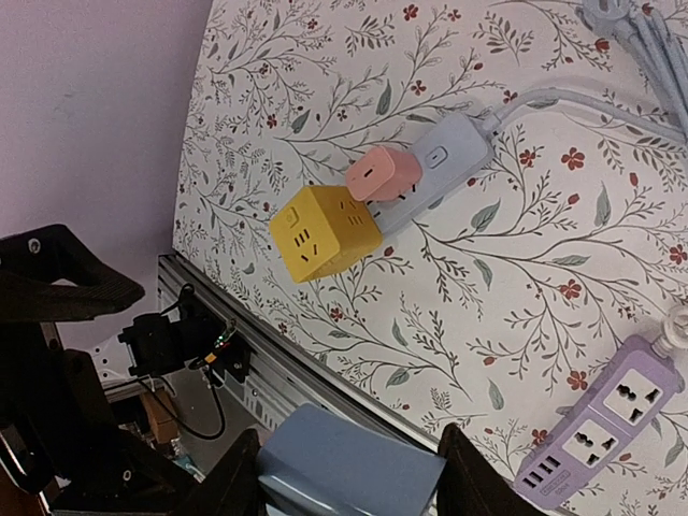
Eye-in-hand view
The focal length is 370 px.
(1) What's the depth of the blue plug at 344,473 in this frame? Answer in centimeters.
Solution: 7.5 cm
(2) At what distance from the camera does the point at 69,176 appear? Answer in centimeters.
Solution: 47.5 cm
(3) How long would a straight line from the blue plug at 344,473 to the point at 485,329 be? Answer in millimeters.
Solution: 240 mm
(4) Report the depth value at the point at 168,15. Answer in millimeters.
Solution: 479 mm
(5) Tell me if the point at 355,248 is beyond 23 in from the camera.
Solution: nope
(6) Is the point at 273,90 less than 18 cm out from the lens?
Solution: nope
